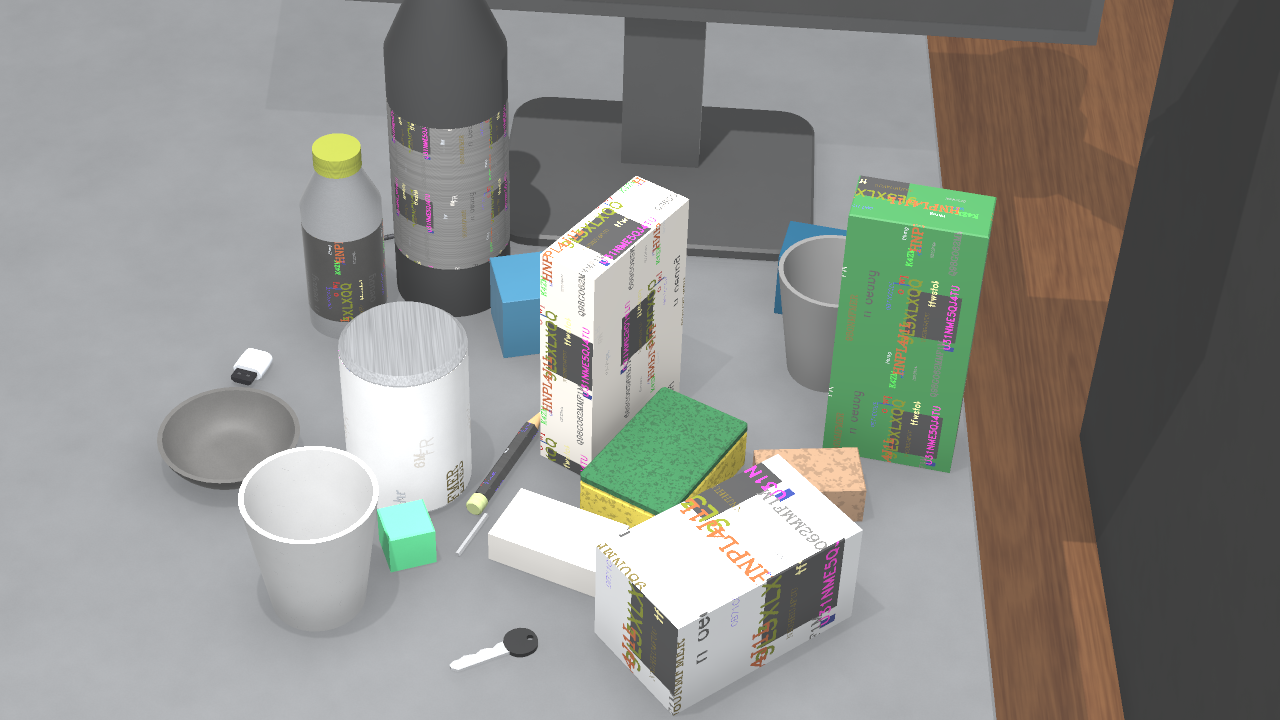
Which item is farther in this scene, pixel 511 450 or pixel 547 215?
pixel 547 215

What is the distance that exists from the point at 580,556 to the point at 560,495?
76 millimetres

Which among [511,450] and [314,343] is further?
[314,343]

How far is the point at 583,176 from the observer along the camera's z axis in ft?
5.057

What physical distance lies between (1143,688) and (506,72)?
101.7cm

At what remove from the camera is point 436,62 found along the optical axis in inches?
51.64

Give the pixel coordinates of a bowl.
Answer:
(225, 435)

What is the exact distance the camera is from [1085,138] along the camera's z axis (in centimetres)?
286.8

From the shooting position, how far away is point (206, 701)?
118.7 centimetres

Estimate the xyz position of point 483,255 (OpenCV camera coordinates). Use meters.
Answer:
(-0.101, -0.067, 1.412)

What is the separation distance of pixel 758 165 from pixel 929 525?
358 millimetres

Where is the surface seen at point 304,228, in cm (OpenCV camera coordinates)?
(-21.1, -8.3, 137.3)

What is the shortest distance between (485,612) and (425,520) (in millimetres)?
64

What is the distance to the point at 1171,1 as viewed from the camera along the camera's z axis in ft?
10.276

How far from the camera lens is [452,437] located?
4.165 ft

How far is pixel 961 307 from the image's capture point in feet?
4.111

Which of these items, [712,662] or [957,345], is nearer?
[712,662]

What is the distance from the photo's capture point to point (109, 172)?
1.547 meters
